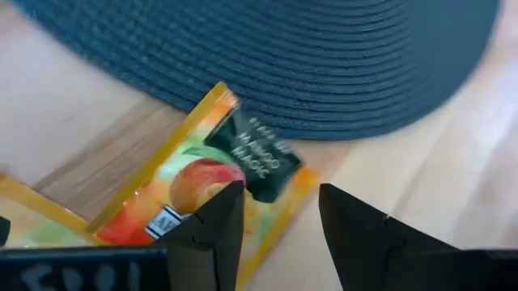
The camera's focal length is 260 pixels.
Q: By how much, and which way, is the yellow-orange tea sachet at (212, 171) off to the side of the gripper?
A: 3 centimetres left
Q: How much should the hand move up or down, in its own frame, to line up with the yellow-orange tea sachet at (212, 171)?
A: 1 centimetre up
